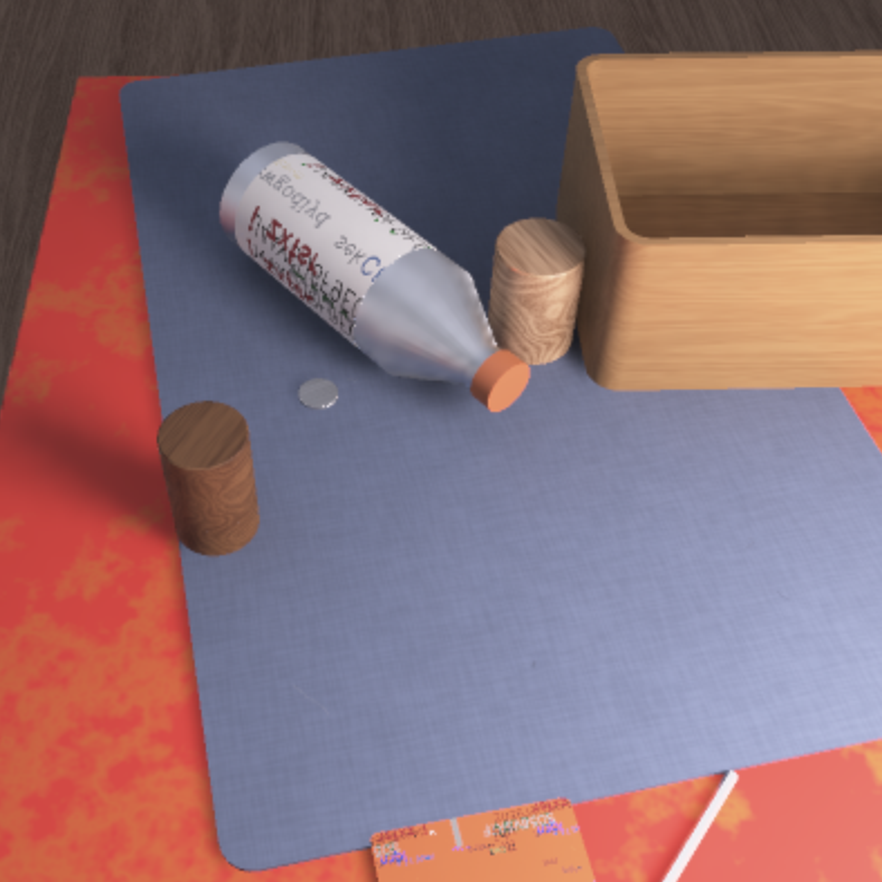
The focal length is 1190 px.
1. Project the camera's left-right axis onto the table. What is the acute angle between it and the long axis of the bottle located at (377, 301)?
48 degrees
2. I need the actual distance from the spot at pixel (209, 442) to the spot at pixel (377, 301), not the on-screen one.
0.131 meters
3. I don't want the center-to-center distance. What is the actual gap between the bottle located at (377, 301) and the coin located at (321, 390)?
0.024 meters
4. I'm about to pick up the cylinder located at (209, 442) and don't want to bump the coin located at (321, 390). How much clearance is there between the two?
0.067 meters
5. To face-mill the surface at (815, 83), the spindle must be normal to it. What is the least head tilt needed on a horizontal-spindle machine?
0 degrees
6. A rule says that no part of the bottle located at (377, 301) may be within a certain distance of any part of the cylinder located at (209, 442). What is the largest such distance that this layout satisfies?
0.097 meters
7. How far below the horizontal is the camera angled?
50 degrees
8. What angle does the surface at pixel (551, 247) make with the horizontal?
0 degrees
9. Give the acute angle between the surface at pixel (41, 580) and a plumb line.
90 degrees
